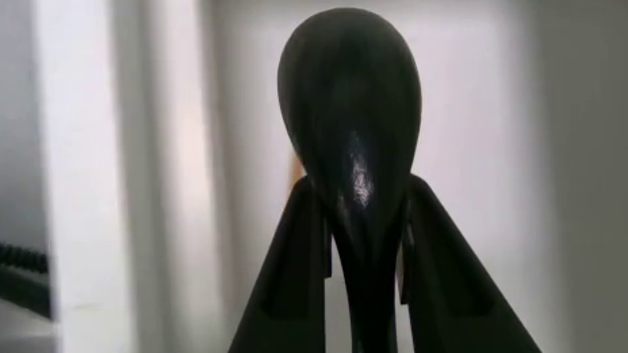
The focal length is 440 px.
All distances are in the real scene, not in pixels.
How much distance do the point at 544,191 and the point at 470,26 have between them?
4.55 inches

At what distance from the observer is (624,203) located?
0.906ft

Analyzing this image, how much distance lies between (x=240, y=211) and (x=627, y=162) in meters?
0.25

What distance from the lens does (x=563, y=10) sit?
281 mm

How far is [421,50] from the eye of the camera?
27.6 centimetres

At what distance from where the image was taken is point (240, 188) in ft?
0.83

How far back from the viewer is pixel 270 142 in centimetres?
26.0

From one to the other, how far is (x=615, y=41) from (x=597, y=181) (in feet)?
0.30

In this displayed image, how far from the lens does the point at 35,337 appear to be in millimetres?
386

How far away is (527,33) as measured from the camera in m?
0.28

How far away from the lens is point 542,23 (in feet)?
0.92

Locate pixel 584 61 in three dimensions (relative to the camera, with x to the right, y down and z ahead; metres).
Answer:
(0.175, -0.075, 0.280)

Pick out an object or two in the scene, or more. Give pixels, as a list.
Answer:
- black spoon (349, 100)

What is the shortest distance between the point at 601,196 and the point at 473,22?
14.0 centimetres

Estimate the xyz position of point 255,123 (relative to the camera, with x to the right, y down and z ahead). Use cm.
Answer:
(-3.5, -3.0, 26.1)
